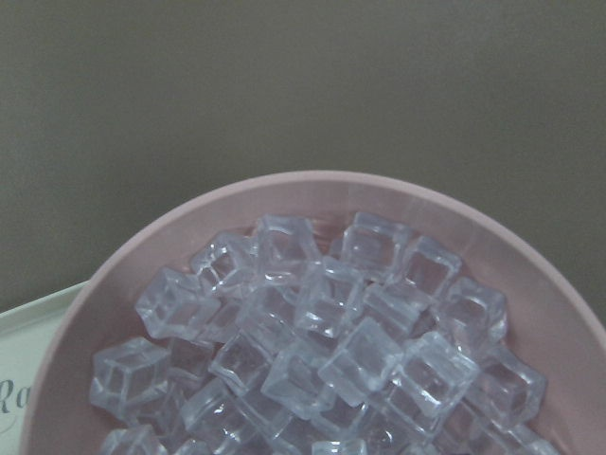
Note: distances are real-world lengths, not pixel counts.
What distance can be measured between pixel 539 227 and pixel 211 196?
0.591 feet

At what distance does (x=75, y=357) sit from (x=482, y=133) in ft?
0.739

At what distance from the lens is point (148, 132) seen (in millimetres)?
265

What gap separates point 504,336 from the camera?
0.181 meters

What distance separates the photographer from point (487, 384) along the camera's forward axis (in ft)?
0.582

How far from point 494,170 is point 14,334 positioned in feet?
0.954

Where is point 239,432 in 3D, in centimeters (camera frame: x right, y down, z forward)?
(-2.8, 8.7, 19.0)

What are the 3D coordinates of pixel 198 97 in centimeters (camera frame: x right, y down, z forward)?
(-6.3, -8.0, 26.4)

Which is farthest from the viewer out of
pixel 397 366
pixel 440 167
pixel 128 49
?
pixel 128 49

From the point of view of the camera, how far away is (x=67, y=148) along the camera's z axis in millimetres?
269

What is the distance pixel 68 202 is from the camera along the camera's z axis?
265 mm

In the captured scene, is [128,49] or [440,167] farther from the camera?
[128,49]

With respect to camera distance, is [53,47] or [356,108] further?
[53,47]

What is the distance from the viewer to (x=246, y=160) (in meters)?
0.257

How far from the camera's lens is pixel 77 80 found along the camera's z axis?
0.273 meters

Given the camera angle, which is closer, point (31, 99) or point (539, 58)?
point (539, 58)

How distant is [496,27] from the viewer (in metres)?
0.251

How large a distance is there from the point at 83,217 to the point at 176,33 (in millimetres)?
125

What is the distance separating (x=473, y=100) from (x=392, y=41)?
0.058 metres

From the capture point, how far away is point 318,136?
254 millimetres

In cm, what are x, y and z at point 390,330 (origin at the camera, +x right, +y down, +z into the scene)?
(3.5, 4.1, 17.8)

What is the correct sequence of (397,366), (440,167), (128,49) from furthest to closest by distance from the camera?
(128,49), (440,167), (397,366)

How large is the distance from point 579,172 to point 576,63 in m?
0.062
